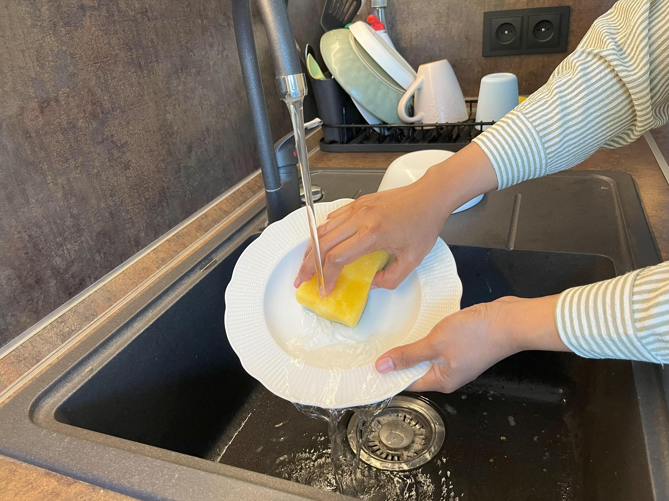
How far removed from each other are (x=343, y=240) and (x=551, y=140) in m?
0.33

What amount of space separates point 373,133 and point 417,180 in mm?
536

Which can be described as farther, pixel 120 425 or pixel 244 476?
pixel 120 425

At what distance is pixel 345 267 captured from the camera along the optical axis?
2.04 ft

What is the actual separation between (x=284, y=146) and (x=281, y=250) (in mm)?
190

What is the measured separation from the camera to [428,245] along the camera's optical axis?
24.0 inches

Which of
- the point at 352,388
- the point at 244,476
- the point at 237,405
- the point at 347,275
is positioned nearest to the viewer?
the point at 244,476

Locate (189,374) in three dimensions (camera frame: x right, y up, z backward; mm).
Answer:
(-224, -192, -704)

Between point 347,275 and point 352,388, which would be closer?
point 352,388

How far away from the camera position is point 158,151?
79 centimetres

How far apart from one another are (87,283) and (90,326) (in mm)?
72

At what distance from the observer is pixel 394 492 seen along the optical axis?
616 millimetres

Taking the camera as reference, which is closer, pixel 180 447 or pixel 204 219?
pixel 180 447

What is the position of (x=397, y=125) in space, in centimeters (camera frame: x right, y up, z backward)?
(15, 29, -105)

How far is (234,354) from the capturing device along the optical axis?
0.80m

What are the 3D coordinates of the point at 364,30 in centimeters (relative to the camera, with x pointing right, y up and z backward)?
(7, 50, -104)

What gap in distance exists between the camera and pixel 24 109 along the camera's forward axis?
0.59 metres

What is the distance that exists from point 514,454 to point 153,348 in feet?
1.74

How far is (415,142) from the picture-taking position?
109cm

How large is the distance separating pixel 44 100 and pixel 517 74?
1.16 meters

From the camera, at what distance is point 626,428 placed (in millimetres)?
451

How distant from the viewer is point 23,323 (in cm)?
61

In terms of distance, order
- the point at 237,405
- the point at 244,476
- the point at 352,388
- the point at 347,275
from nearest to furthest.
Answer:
the point at 244,476 < the point at 352,388 < the point at 347,275 < the point at 237,405
